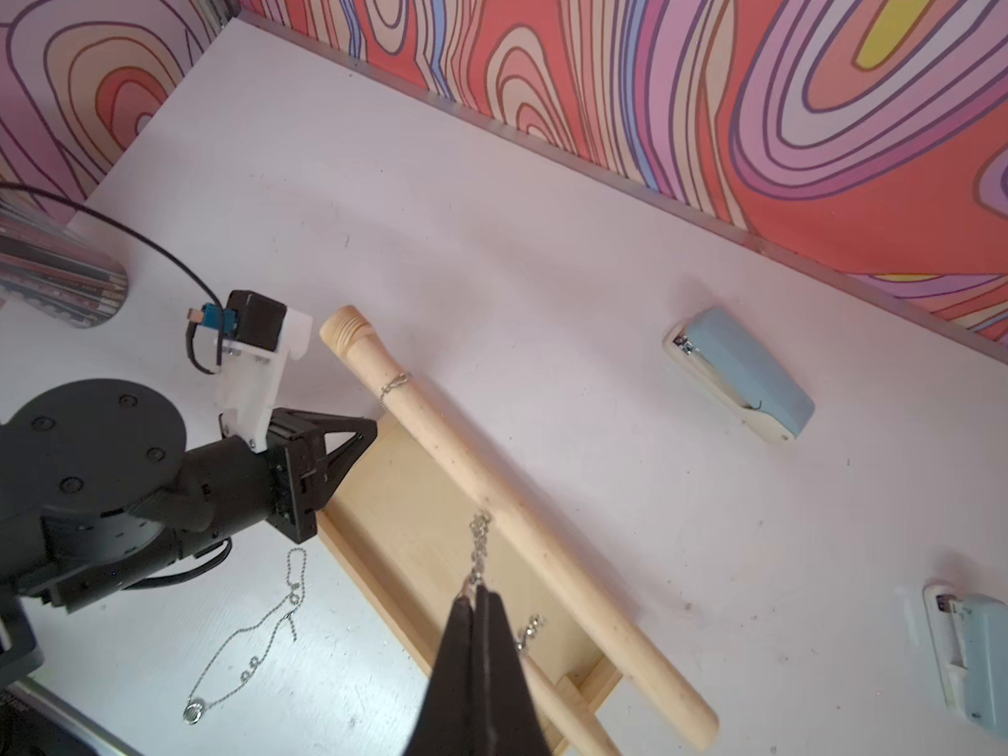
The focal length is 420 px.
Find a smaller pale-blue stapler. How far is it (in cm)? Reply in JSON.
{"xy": [712, 348], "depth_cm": 41.6}
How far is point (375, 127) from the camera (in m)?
0.540
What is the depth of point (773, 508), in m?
0.434
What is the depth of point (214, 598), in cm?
40.6
